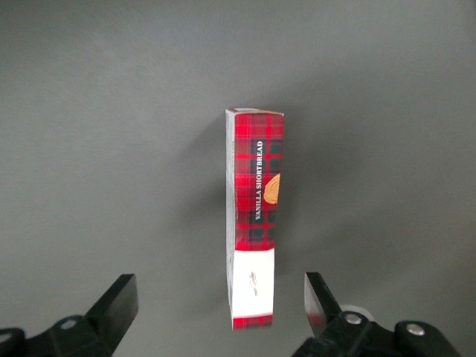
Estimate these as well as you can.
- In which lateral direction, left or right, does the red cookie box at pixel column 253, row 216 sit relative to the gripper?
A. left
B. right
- B
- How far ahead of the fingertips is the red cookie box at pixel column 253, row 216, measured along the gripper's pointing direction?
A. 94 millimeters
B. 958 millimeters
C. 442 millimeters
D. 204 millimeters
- A
